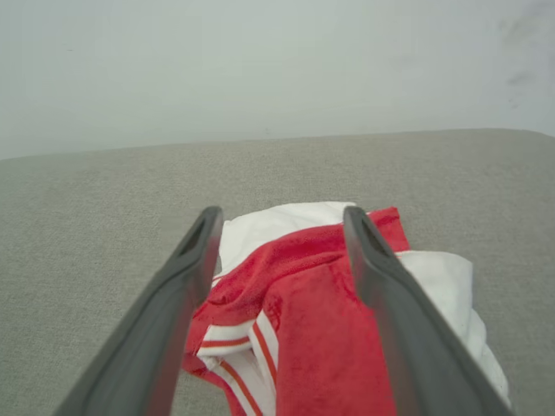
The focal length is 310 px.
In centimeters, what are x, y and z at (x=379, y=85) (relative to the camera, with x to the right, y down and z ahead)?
(19.1, -23.0, 56.2)

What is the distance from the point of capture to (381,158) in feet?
1.274

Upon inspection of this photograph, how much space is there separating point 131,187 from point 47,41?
1.439 feet

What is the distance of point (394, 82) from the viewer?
0.555 metres

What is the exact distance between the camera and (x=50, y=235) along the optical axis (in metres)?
0.338

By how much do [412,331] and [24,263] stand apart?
0.379 meters

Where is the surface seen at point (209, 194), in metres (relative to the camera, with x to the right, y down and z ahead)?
(-0.081, -0.017, 0.362)

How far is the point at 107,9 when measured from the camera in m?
0.529

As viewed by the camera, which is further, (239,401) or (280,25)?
(280,25)

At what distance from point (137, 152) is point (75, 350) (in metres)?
0.340

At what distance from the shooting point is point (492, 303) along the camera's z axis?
227 millimetres

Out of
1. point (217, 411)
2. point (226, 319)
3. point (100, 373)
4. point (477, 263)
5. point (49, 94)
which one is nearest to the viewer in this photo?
point (100, 373)

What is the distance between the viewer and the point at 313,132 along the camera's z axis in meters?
0.636

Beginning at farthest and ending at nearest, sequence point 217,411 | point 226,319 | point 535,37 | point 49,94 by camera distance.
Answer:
point 49,94
point 535,37
point 217,411
point 226,319

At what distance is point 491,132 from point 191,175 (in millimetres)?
437

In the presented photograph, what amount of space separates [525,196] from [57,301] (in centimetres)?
46.5

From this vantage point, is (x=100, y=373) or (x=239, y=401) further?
(x=239, y=401)

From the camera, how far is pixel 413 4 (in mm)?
476

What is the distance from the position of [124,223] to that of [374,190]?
0.278m

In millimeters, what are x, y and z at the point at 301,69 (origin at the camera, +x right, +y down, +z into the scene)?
(45, -260, 560)

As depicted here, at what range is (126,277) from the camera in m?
0.279

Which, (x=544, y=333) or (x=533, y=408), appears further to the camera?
(x=544, y=333)

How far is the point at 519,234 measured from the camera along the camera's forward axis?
0.894 feet
